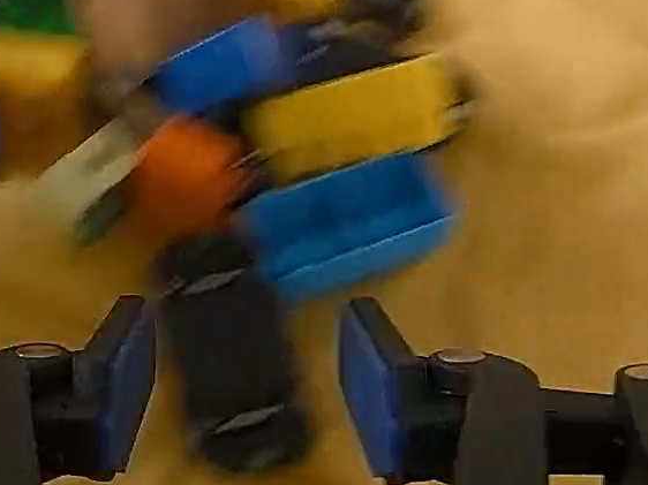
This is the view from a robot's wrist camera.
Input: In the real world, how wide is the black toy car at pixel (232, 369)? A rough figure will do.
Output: 28 millimeters.
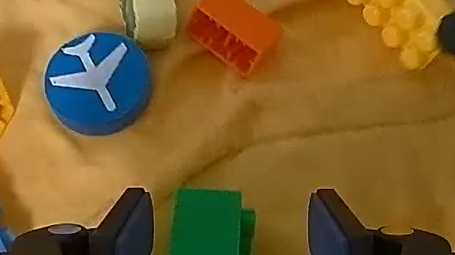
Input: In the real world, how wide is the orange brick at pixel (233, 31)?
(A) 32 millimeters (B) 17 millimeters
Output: A
